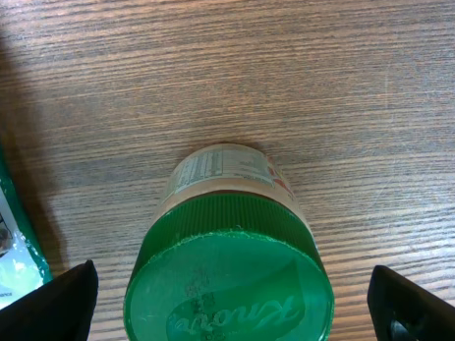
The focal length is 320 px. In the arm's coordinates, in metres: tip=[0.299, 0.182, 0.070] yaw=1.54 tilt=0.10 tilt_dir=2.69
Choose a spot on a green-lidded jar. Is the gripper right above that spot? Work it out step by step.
Green-lidded jar: at (228, 272)
Spot straight below the gripper: (231, 280)
Error right in the image ≈ -0.001 m
Error up in the image ≈ 0.004 m
Image right, in the arm's axes = (cos(yaw), sin(yaw)) = (cos(1.54), sin(1.54)) = (0.031, 1.000)
Image up, in the arm's axes = (-sin(yaw), cos(yaw)) = (-1.000, 0.031)
Move = error right × image right + error up × image up = -0.001 × (0.031, 1.000) + 0.004 × (-1.000, 0.031) = (-0.004, -0.001) m
Goal = tip + move = (0.299, 0.182) + (-0.004, -0.001) = (0.295, 0.181) m
Length of the move = √((-0.004)² + (-0.001)²) = 0.004 m
Lined up (within 0.02 m)? 0.004 < 0.02, so yes
